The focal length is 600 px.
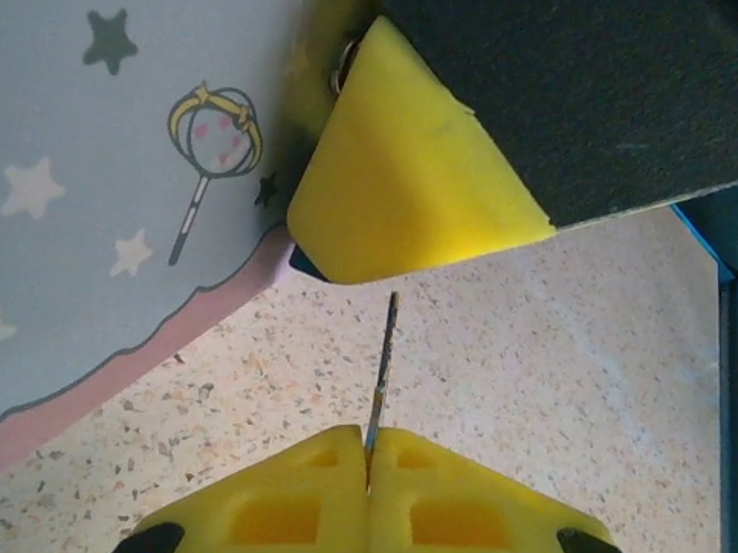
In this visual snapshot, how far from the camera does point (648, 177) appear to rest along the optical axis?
7.0 cm

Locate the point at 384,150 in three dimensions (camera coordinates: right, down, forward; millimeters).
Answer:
(2, -17, 80)

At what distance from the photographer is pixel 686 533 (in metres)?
0.296

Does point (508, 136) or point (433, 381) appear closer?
point (508, 136)

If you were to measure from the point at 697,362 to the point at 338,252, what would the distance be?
413mm

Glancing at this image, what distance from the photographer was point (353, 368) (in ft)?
0.689

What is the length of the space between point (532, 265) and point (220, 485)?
0.951ft

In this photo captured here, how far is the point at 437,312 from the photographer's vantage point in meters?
0.258

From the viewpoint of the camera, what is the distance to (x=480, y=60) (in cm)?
7.2

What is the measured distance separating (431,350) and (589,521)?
176 mm

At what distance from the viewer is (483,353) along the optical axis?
0.265 meters

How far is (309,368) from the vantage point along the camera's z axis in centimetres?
19.7

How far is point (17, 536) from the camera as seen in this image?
0.408 ft

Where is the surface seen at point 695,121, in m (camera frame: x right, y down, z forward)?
(0.037, -0.018, 0.067)

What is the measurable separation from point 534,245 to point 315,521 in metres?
0.306

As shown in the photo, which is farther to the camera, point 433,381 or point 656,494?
point 656,494

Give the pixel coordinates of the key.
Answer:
(382, 368)
